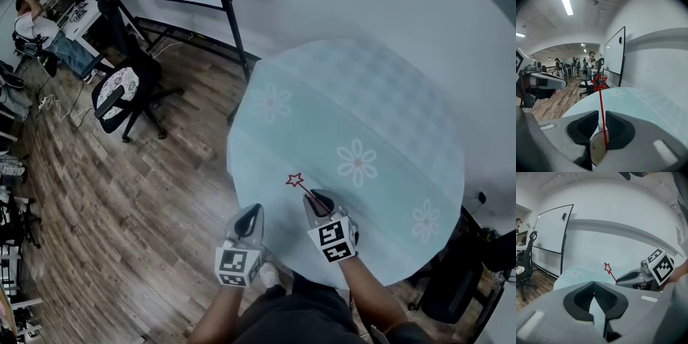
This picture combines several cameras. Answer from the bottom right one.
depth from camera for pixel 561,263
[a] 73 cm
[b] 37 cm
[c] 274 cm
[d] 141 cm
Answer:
[a]
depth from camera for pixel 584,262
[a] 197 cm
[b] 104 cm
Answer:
[b]
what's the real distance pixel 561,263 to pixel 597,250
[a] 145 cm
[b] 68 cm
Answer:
[b]
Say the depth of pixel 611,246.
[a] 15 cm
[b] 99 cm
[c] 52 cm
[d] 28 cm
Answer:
[b]
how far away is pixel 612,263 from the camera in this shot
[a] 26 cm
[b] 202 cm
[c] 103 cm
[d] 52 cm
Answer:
[c]
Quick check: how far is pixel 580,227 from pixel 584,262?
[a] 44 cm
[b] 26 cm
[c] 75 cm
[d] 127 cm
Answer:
[c]
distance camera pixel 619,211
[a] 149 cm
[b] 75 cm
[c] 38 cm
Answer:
[b]
